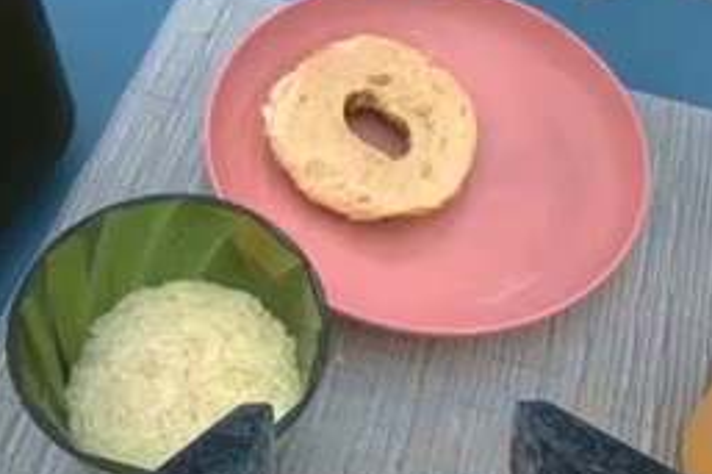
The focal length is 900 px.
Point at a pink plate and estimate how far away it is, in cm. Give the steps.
Position in the image: (472, 270)
Opposite edges: (286, 6), (581, 294)
Span in the image = √((581 − 286)² + (294 − 6)²) = 412 px
Actual span ≈ 19.6 cm
Distance = focal length × actual span / span in the image = 900 × 19.6 / 412 = 42.8 cm
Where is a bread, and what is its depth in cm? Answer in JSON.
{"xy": [367, 73], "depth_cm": 42.3}
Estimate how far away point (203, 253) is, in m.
0.295
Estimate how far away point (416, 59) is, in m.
0.426
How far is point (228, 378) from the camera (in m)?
0.287
